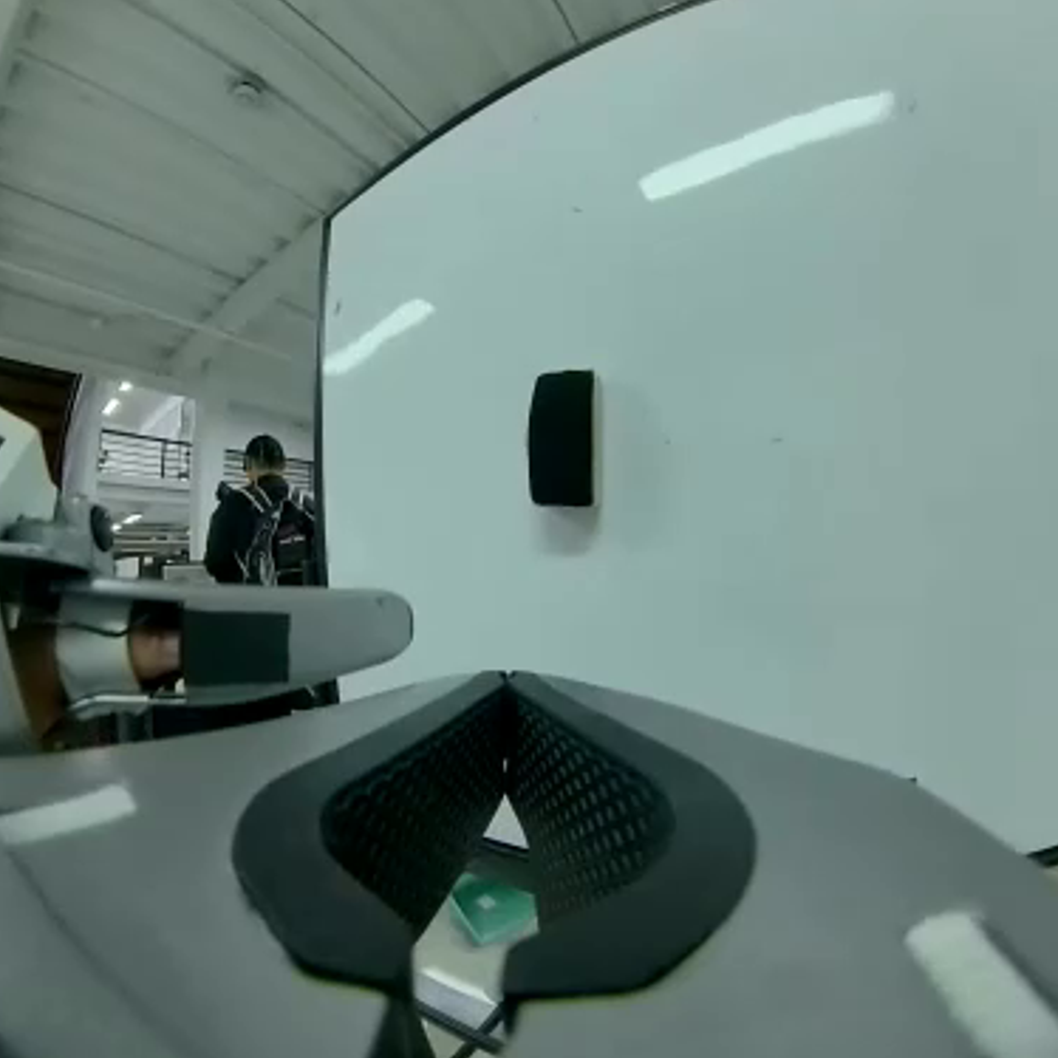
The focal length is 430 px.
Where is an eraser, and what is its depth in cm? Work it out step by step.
Position in the image: (558, 442)
Edges: (561, 371), (561, 507)
Size in pixels = 507 - 371 = 136 px
Physical size ≈ 10.9 cm
Depth = focal length × physical size / size in pixels = 430 × 10.9 / 136 = 34.5 cm
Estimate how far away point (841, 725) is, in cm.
22.3
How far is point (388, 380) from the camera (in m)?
0.465
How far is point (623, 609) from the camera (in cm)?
31.1
